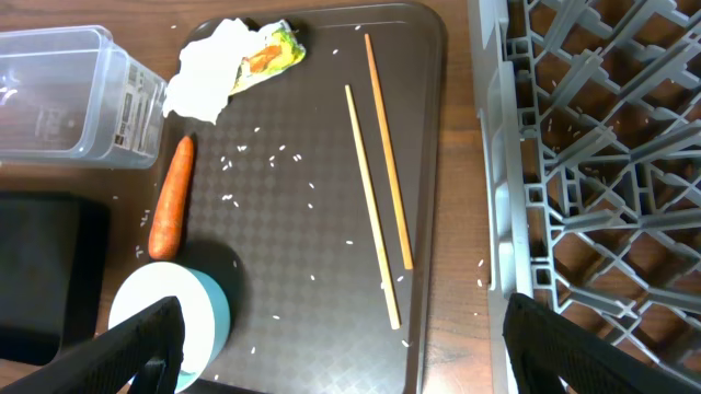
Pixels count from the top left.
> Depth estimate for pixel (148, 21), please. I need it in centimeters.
45.6cm
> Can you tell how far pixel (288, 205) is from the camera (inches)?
14.3in
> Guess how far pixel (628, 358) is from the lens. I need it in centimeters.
6.5cm
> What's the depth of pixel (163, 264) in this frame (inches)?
13.3in
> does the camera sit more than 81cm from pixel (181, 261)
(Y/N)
N
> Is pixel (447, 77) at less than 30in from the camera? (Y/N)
Y
